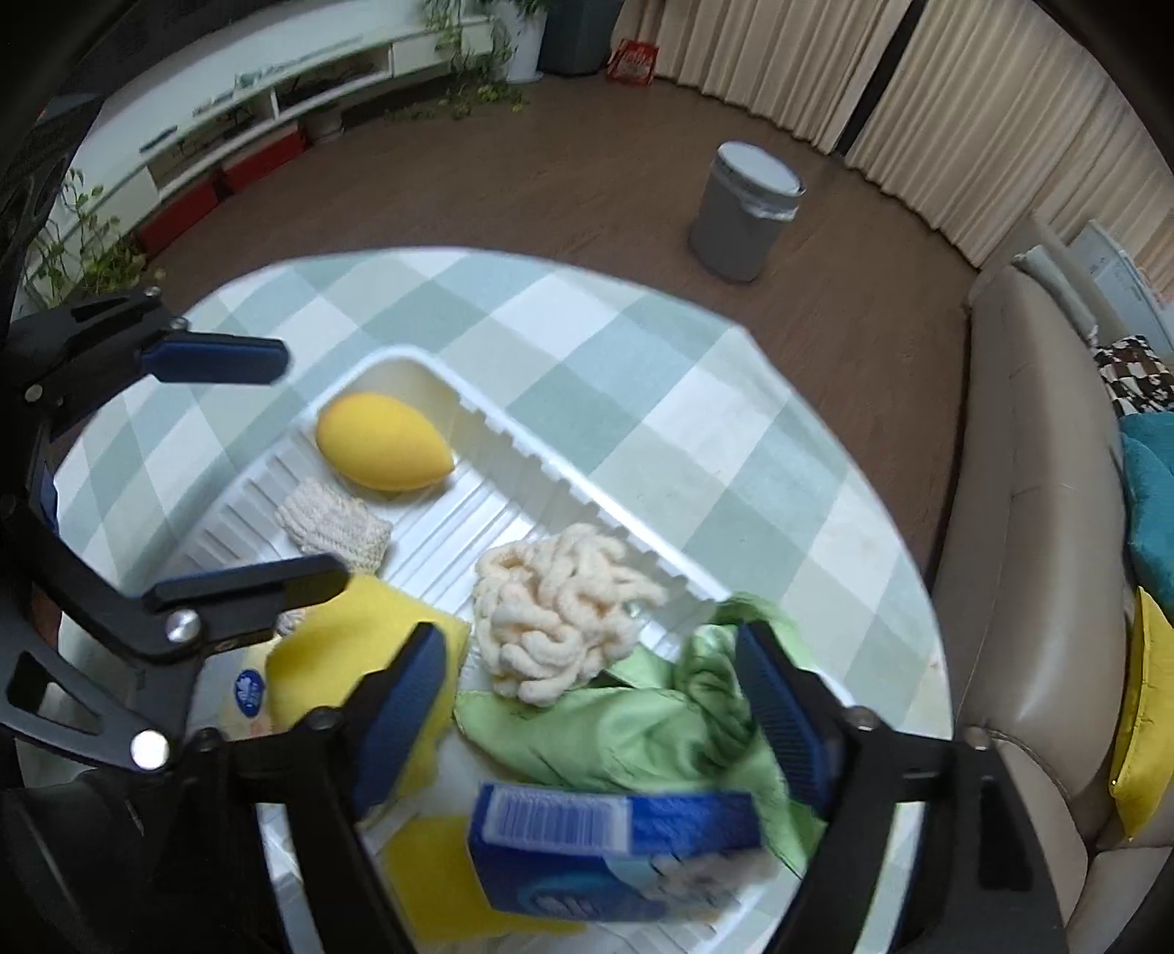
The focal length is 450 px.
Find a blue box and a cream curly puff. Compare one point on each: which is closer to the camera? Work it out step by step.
Blue box: pixel (617, 852), depth: about 8.2 cm
Cream curly puff: pixel (562, 621), depth: about 11.7 cm
Compare the depths: 8.2 < 11.7
Answer: blue box
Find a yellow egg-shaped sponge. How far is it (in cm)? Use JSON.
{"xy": [382, 452], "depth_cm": 15.9}
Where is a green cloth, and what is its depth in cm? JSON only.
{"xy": [639, 712], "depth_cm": 12.2}
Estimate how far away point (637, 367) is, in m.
0.229
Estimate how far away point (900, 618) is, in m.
0.197
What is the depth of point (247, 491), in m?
0.150
